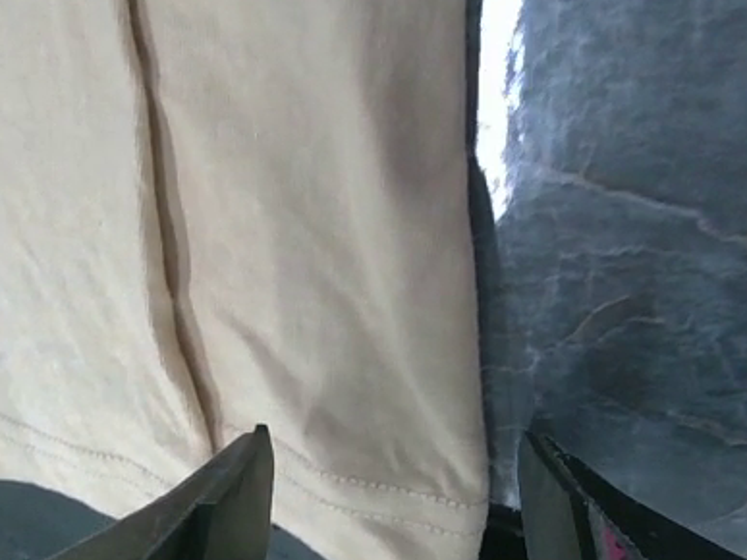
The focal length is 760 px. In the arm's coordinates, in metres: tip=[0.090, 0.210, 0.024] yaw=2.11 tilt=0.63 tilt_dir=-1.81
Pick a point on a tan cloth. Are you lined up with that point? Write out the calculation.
Tan cloth: at (132, 128)
Where the gripper would land if lowered vertically: (411, 432)
Error right in the image ~ -0.062 m
Error up in the image ~ 0.057 m
Image right, in the arm's axes = (cos(yaw), sin(yaw)) = (cos(2.11), sin(2.11)) = (-0.513, 0.858)
Image up, in the arm's axes = (-sin(yaw), cos(yaw)) = (-0.858, -0.513)
Move = error right * image right + error up * image up = -0.062 * (-0.513, 0.858) + 0.057 * (-0.858, -0.513) = (-0.017, -0.082) m
New position = tip + move = (0.090, 0.210) + (-0.017, -0.082) = (0.073, 0.128) m
Distance to move = sqrt((-0.017)**2 + (-0.082)**2) = 0.084 m
Lined up (within 0.02 m)? 0.084 >= 0.02, so no
